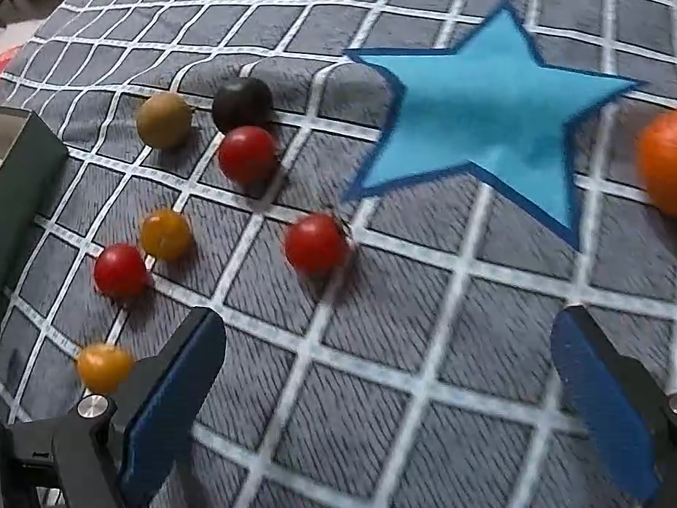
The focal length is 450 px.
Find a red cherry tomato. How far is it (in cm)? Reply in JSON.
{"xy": [314, 241], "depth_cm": 14.0}
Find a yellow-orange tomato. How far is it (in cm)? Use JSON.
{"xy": [103, 366], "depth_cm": 12.5}
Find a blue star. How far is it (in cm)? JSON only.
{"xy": [484, 110], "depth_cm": 17.0}
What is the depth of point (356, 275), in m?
0.149
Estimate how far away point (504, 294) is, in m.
0.138
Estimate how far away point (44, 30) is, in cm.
28.8
